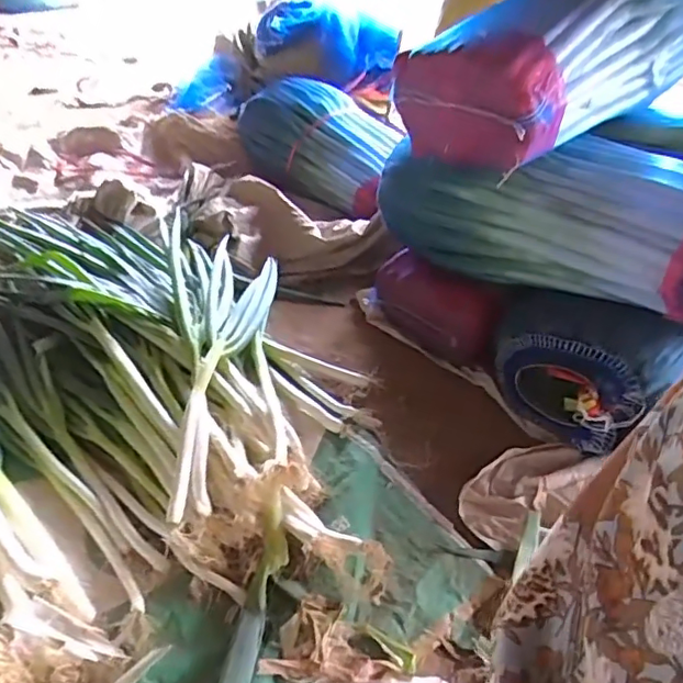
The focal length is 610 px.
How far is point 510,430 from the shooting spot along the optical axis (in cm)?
109.6

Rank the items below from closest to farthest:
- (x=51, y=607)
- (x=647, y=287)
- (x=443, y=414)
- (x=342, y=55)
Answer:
(x=51, y=607), (x=647, y=287), (x=443, y=414), (x=342, y=55)

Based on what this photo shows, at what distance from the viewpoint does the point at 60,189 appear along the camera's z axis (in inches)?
71.30

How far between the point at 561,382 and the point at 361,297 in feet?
1.85

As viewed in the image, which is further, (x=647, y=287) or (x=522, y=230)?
(x=522, y=230)

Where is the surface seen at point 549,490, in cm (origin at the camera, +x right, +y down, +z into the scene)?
(33.8, 24.2, 96.7)

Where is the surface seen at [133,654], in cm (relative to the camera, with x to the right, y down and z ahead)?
(-25.3, 38.3, 75.7)

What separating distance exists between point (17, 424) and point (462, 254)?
803mm

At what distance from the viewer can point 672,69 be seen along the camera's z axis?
111.1cm

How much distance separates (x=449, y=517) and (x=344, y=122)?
1170 millimetres

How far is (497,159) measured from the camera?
957mm

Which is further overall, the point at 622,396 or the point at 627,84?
the point at 627,84

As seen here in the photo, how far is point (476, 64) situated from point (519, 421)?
595 mm

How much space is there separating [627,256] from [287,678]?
0.77 metres

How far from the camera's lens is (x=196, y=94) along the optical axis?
7.222 ft

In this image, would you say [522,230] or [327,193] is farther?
[327,193]

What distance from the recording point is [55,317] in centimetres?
116.3

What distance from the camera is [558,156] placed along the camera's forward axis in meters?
1.01

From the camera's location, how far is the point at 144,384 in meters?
1.07

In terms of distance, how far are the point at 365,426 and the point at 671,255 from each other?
570 mm

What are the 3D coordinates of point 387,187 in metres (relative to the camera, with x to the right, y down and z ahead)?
(0.089, -0.295, 1.187)

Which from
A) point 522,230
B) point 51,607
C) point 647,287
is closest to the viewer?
point 51,607
